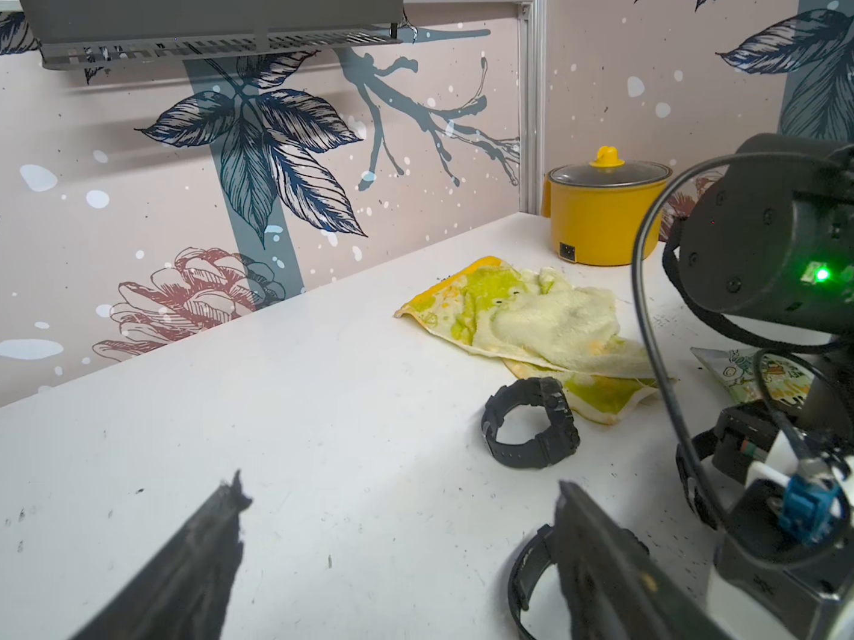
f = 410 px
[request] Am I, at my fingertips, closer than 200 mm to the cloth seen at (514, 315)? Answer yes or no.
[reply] no
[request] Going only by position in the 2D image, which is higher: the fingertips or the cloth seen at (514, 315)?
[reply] the cloth seen at (514, 315)
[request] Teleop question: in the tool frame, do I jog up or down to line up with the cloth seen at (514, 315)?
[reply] down
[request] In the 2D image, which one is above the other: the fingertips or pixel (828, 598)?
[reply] the fingertips
